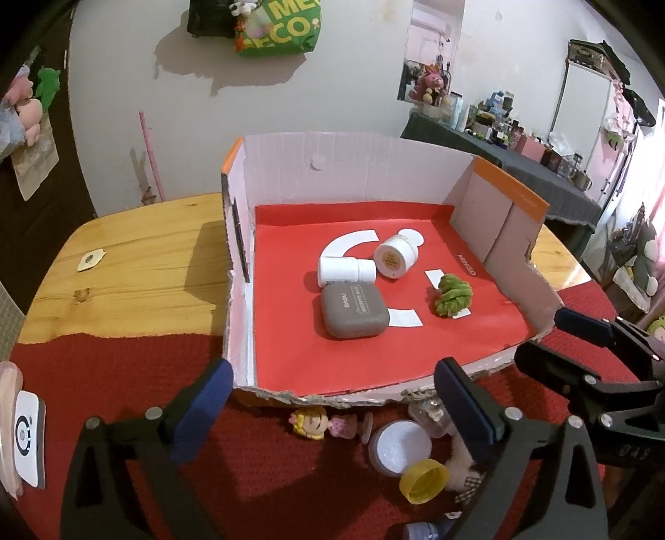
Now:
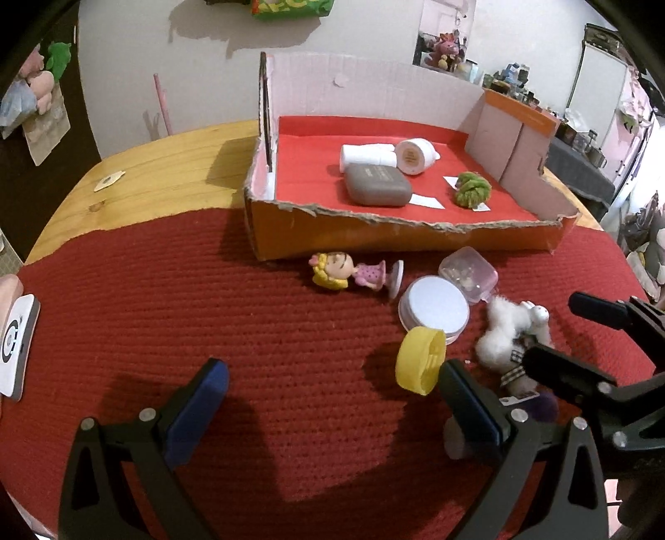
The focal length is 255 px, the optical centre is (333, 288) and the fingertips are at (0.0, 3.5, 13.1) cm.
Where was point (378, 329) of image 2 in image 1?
[351, 469]
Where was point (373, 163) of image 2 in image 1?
[350, 278]
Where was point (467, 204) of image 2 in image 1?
[447, 314]
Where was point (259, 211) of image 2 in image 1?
[238, 393]
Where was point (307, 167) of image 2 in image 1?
[285, 277]
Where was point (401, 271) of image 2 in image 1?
[371, 420]
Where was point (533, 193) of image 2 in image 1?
[518, 282]
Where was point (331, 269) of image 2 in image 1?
[309, 428]
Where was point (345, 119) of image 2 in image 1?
[324, 206]
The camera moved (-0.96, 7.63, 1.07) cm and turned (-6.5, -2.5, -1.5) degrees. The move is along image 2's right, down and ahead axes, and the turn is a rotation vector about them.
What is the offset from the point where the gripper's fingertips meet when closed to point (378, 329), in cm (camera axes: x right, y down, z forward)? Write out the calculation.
Match in image 1: (351, 469)
Lens distortion: too large to triangulate
Estimated depth ≈ 13.0 cm
Right of the camera = (x - centre x) · depth / focal length = (378 - 333) · 13.0 / 255 = 2.3 cm
Down from the camera = (y - centre y) · depth / focal length = (329 - 288) · 13.0 / 255 = 2.1 cm
From the fingertips = (right, down, depth) - fingertips = (2.3, 2.1, 13.0) - (0.0, 3.5, 13.1) = (2.3, -1.4, -0.1) cm
Would closing now pinch that exact spot? maybe
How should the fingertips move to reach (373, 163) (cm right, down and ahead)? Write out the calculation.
Match in image 1: (350, 278)
Lens distortion: too large to triangulate
Estimated depth ≈ 19.7 cm
Right of the camera ≈ 3.4 cm
Down from the camera ≈ -10.7 cm
From the fingertips = (right, down, depth) - fingertips = (3.4, -10.7, 19.7) - (0.0, 3.5, 13.1) = (3.4, -14.2, 6.6) cm
Would closing now pinch that exact spot? no
